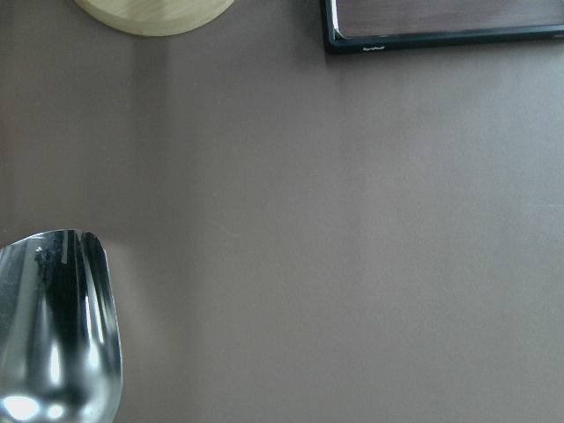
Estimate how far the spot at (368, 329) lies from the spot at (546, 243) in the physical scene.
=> Approx. 150 millimetres
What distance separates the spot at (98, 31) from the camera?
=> Approx. 290 millimetres
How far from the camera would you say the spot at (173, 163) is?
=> Approx. 293 millimetres
